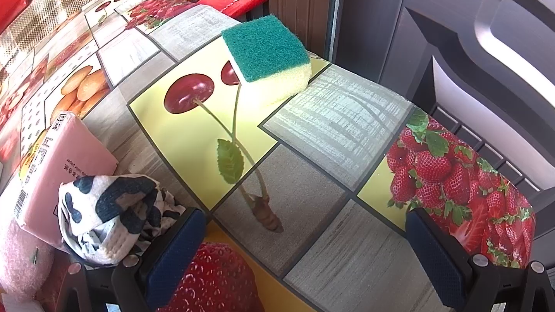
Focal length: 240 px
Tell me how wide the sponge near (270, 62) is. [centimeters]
4.2
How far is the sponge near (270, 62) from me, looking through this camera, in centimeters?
12.8
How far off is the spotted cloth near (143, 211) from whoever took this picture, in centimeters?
8.0
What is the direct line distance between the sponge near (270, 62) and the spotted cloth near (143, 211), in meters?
0.100
